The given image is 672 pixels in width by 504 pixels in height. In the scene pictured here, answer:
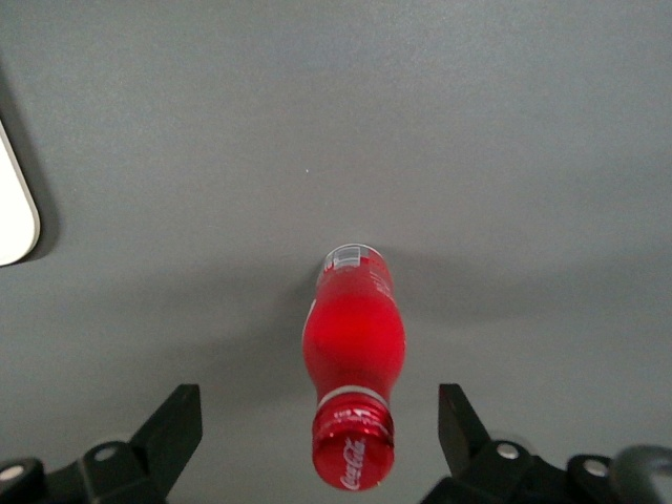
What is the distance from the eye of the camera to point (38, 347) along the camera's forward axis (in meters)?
0.310

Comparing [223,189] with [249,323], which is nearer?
[223,189]

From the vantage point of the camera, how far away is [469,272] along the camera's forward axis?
296mm

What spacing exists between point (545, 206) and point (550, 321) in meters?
0.090

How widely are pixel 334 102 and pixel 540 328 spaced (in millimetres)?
226

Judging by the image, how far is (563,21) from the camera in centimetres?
25.4

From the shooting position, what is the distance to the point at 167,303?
0.302 m

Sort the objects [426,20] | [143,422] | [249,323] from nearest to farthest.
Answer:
1. [426,20]
2. [249,323]
3. [143,422]

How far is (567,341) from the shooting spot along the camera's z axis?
311 millimetres

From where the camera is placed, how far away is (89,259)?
0.293 metres

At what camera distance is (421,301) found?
30.2 cm

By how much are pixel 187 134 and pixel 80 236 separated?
0.358 feet

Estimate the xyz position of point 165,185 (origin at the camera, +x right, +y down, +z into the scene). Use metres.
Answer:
(-0.122, -0.047, 0.280)

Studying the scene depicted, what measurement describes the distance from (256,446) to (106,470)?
0.270 metres

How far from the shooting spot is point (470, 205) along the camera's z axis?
284 mm

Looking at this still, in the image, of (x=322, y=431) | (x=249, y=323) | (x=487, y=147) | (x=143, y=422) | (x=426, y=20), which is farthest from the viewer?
(x=143, y=422)

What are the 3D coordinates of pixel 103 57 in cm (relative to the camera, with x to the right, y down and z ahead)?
(-15.3, -12.6, 25.9)

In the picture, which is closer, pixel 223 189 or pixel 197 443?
pixel 197 443

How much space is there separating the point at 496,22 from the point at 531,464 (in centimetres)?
26.0

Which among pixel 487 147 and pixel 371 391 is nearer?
pixel 371 391

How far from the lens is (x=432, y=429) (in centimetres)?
33.0

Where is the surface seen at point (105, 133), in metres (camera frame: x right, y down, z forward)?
(-0.159, -0.080, 0.271)

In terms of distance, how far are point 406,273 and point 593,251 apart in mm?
137
